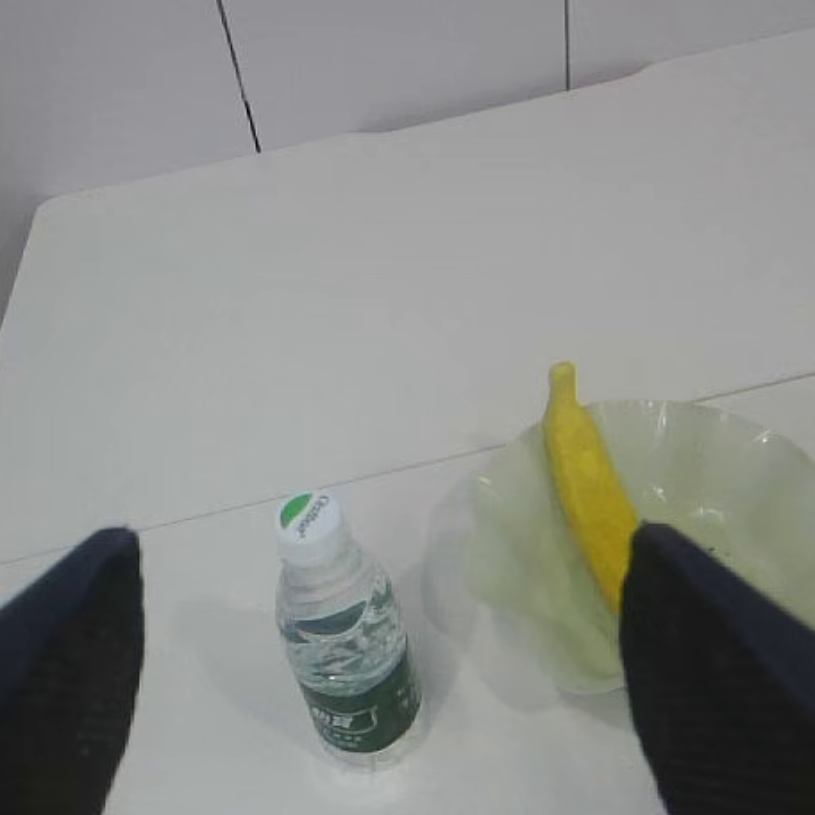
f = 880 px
Prompt: How far is the bottle at (336, 610) displaced sideways from the gripper fingers (millimetres)?
Response: 17 millimetres left

Prompt: How far above or below the gripper's pointing line is the bottle at (336, 610) in the wrist camera image?
A) 177 millimetres down
B) 177 millimetres up
Response: A

Prompt: How far does the TCP still need to travel forward to reach the level of the bottle at (336, 610)?
A) 231 millimetres
B) 433 millimetres
Response: A

